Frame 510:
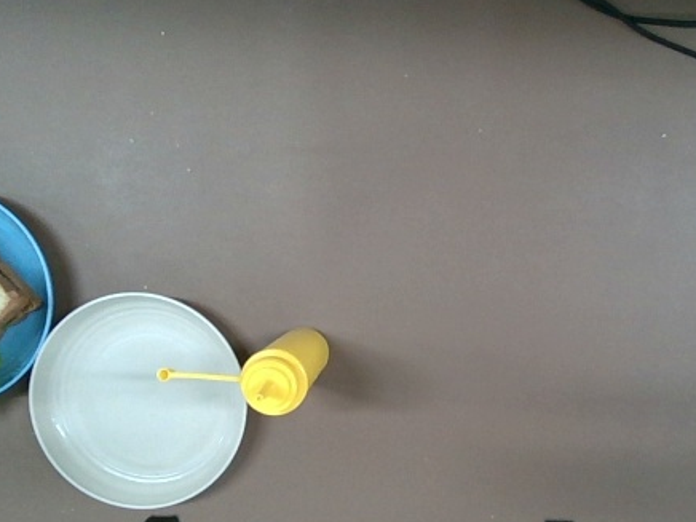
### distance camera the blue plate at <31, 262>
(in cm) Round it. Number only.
59

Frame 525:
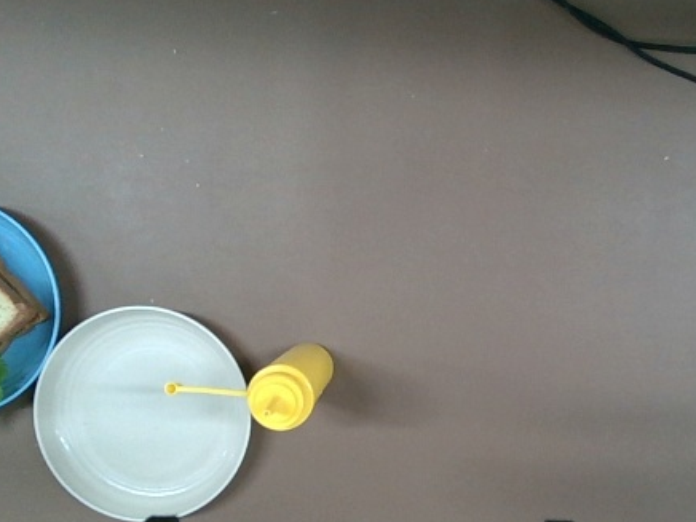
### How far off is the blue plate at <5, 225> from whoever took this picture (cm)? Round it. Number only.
59

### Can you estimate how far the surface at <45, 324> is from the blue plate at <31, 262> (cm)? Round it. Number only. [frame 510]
6

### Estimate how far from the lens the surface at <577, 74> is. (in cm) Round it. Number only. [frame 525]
56

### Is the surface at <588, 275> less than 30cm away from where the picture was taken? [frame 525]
No

